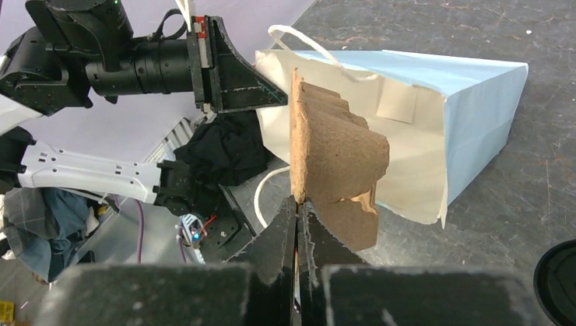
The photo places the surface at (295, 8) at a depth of 86.5 cm.
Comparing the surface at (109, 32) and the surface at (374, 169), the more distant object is the surface at (109, 32).
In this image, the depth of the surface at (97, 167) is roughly 55.3 cm.
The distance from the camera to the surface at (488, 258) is 41.4 cm.
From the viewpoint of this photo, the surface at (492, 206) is 43.5 cm away.
